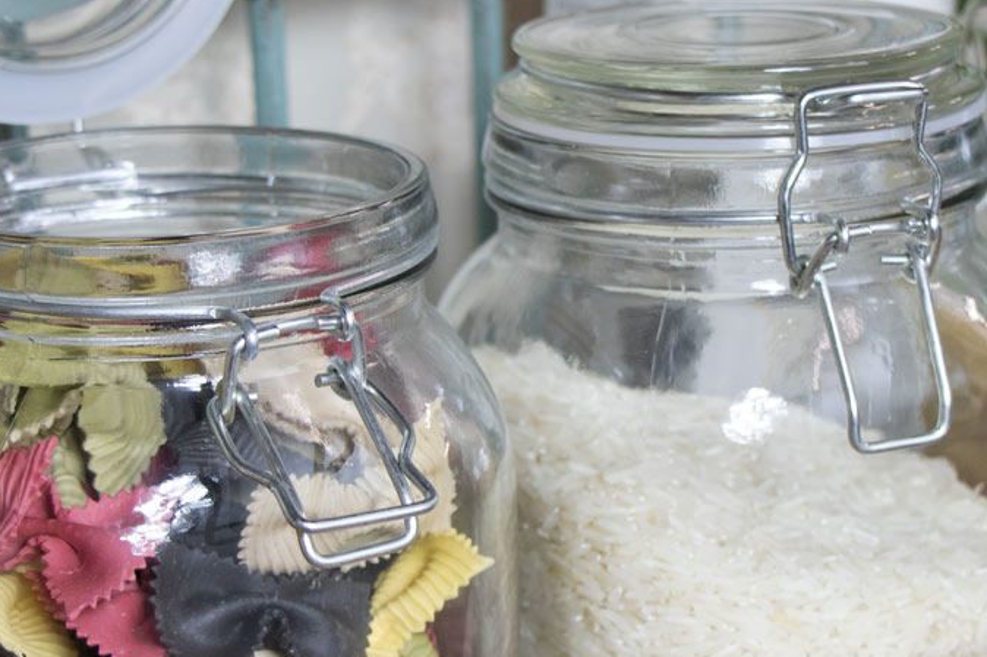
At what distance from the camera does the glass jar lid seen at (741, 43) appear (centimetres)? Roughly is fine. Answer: 53 cm
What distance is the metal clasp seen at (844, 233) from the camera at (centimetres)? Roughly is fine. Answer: 49 cm
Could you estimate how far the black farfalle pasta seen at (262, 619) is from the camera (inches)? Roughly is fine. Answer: 18 in
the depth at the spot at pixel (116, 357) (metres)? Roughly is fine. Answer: 0.46 m
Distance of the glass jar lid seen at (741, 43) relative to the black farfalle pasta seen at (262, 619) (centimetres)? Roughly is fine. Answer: 16 cm
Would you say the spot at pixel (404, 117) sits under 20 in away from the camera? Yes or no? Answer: no
